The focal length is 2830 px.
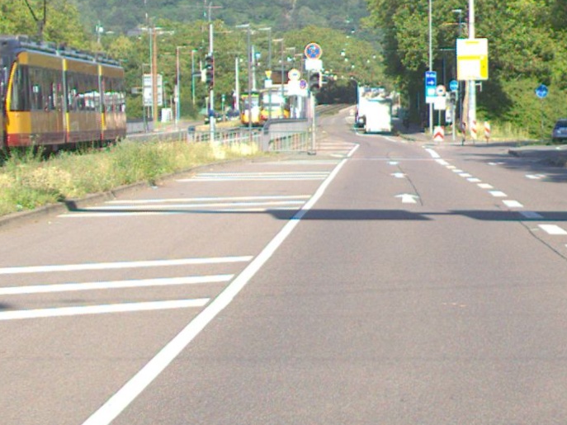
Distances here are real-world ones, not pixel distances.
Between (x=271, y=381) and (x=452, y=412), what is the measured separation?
5.95 ft

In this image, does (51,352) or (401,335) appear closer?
(51,352)

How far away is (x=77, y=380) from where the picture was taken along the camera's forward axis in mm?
15902

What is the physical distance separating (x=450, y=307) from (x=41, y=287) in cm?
390

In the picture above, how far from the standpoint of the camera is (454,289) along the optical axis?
24061 millimetres

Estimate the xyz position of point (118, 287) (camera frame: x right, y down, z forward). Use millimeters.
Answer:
(-1402, 634, 24150)

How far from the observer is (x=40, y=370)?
16.4 meters

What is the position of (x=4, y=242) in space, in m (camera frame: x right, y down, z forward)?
(-3.03, 0.32, 31.00)

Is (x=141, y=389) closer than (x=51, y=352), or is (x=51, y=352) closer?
(x=141, y=389)

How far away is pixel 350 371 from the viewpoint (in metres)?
16.5

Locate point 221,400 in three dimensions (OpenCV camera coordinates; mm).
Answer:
(-323, 976, 14849)

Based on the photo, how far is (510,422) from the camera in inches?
547

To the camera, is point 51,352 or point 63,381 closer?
point 63,381

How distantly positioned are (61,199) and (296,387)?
24.9 metres

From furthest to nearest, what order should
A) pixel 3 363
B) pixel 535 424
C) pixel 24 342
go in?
pixel 24 342
pixel 3 363
pixel 535 424

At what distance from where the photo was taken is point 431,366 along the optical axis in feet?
55.0

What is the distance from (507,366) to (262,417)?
3.14m

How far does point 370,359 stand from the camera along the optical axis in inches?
684

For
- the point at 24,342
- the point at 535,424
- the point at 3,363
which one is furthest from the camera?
the point at 24,342

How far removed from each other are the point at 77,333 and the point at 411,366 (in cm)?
318

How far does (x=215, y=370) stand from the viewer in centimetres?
1655

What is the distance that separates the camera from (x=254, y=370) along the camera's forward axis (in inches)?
654

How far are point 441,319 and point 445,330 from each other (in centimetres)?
79
